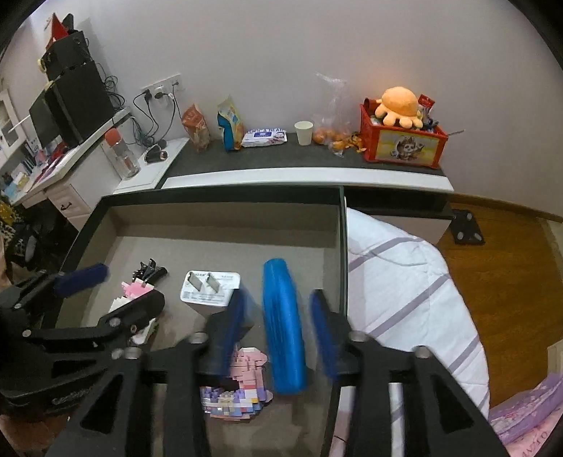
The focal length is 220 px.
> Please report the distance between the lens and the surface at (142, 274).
Close to 18.4 centimeters.
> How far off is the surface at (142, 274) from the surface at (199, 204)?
I get 9.2 centimeters.
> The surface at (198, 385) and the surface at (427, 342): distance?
Around 16.6 centimeters, point to point.
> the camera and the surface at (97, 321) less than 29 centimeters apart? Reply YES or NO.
YES
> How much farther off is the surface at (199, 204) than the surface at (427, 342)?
Roughly 7.1 centimeters farther from the camera.
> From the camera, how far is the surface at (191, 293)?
Close to 13.0 centimeters.
